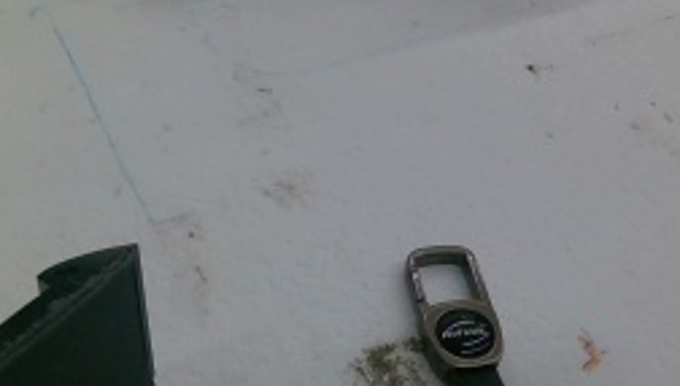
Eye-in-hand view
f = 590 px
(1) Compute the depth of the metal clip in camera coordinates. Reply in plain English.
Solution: 7.0 in, roughly.
